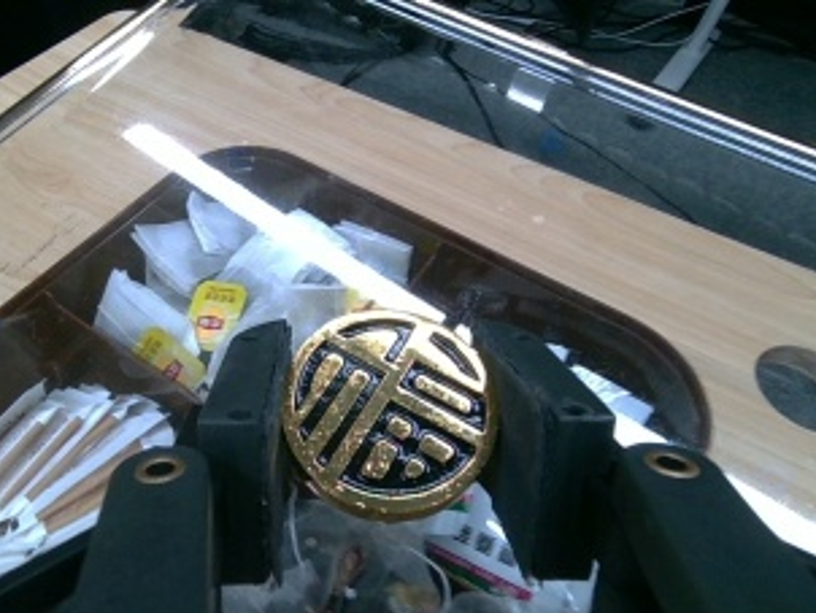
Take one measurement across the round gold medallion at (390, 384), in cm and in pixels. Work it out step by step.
Real span ≈ 3.2 cm
Endpoints: (390, 311), (390, 519)
Span in pixels = 519 - 311 = 208 px
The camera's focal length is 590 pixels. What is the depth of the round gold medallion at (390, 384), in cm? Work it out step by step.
Depth = focal length * real span / span in pixels = 590 * 3.2 / 208 = 9.1 cm
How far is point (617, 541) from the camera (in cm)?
7.0
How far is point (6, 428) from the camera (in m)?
0.23
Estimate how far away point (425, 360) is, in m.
0.09
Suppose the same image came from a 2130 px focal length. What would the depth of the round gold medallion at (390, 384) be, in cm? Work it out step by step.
Depth = focal length * real span / span in pixels = 2130 * 3.2 / 208 = 32.8 cm
